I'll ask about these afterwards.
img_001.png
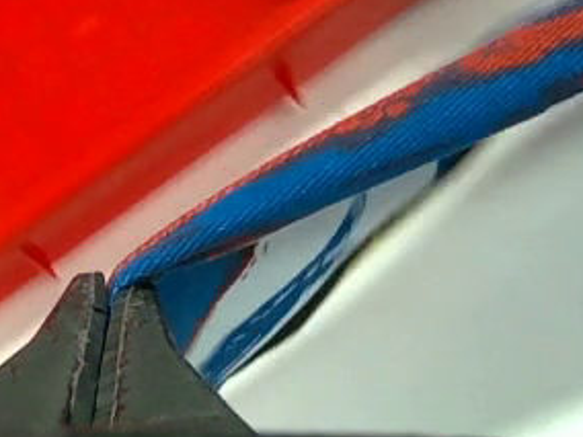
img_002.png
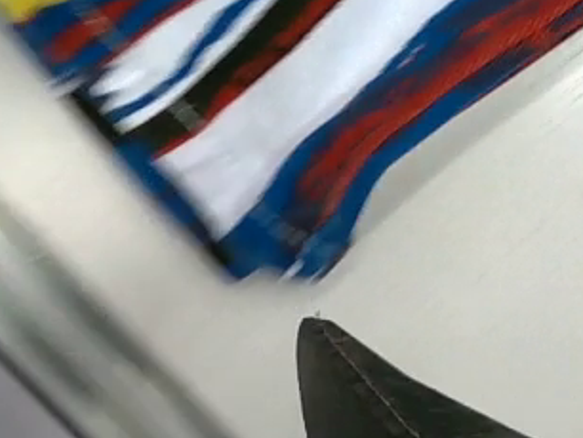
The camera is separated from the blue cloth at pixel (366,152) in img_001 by 13.4 centimetres.
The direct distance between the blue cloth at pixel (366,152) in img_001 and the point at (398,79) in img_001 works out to 26.9 centimetres.
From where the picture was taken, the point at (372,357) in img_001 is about 35.0 centimetres away.
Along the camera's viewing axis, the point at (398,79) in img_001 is 39.4 centimetres out.
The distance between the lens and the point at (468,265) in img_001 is 35.8 centimetres.
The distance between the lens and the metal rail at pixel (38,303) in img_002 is 22.0 centimetres.
